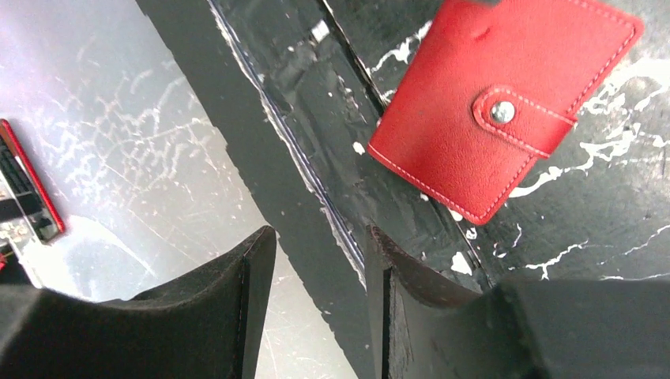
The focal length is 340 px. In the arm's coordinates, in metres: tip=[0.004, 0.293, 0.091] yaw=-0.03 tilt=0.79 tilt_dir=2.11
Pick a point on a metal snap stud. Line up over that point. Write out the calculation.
Metal snap stud: at (503, 110)
Going straight down, the gripper lands at: (380, 195)
Error right in the image ≈ 0.066 m
Error up in the image ≈ 0.052 m
Image right, in the arm's axes = (cos(yaw), sin(yaw)) = (cos(-0.03), sin(-0.03)) = (1.000, -0.030)
Image up, in the arm's axes = (-sin(yaw), cos(yaw)) = (0.030, 1.000)
Move = error right × image right + error up × image up = 0.066 × (1.000, -0.030) + 0.052 × (0.030, 1.000) = (0.068, 0.050) m
Target = tip + move = (0.004, 0.293) + (0.068, 0.050) = (0.072, 0.343) m
Distance to move = √(0.068² + 0.050²) = 0.084 m
Lined up to begin with (within 0.02 m)? 0.084 ≥ 0.02, so no
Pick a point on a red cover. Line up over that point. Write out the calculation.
Red cover: at (528, 53)
Going straight down, the gripper lands at: (380, 195)
Error right in the image ≈ 0.075 m
Error up in the image ≈ 0.076 m
Image right, in the arm's axes = (cos(yaw), sin(yaw)) = (cos(-0.03), sin(-0.03)) = (1.000, -0.030)
Image up, in the arm's axes = (-sin(yaw), cos(yaw)) = (0.030, 1.000)
Move = error right × image right + error up × image up = 0.075 × (1.000, -0.030) + 0.076 × (0.030, 1.000) = (0.077, 0.074) m
Target = tip + move = (0.004, 0.293) + (0.077, 0.074) = (0.081, 0.367) m
Distance to move = √(0.077² + 0.074²) = 0.107 m
Lined up to begin with (within 0.02 m)? 0.107 ≥ 0.02, so no
